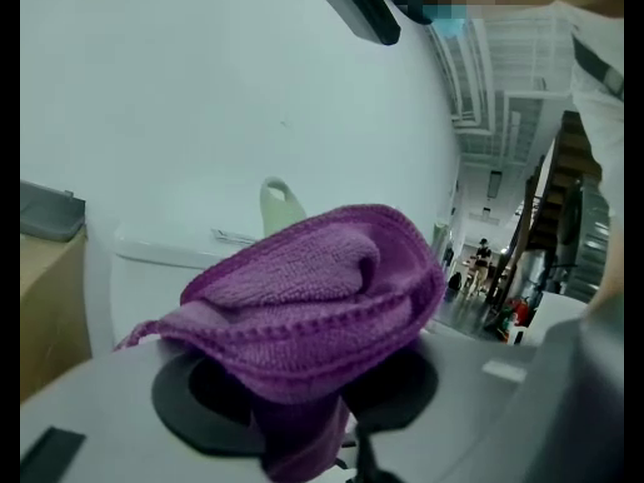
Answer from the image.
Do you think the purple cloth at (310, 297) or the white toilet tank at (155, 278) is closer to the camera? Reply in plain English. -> The purple cloth sits closer.
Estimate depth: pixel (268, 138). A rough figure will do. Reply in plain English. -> The depth is 468 millimeters.
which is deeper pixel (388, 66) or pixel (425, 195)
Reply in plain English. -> That's pixel (425, 195).
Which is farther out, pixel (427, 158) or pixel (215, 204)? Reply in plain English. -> I think pixel (427, 158).
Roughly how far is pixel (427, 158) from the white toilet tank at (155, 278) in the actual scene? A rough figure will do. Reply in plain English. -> Estimated: 1810 millimeters.
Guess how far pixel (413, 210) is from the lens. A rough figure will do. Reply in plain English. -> Roughly 1419 millimeters from the viewpoint.
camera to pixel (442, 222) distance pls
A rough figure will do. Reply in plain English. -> Depth: 2065 millimeters.
